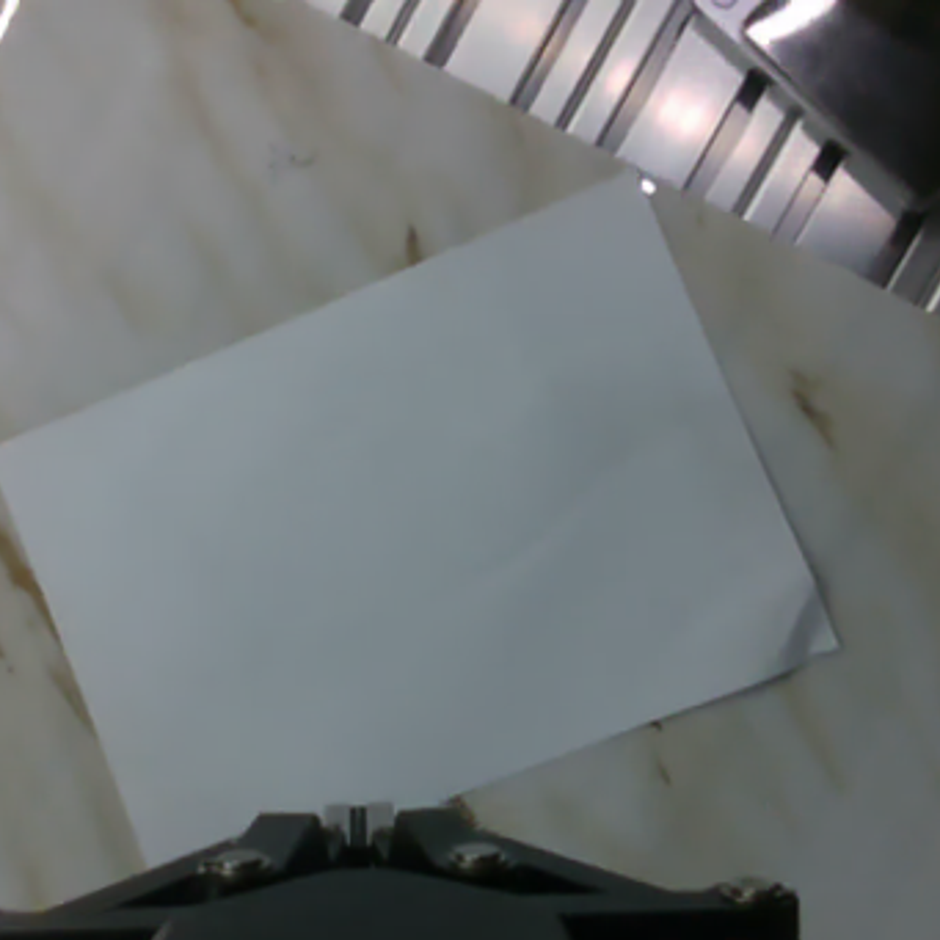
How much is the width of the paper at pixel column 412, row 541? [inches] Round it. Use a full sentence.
From the image, the width of the paper at pixel column 412, row 541 is estimated at 8 in.
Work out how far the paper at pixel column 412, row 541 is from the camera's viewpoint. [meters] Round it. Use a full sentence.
The range from the camera to the paper at pixel column 412, row 541 is 0.51 m.
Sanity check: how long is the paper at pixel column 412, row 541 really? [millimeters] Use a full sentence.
Lengthwise, the paper at pixel column 412, row 541 comes in at around 293 mm.
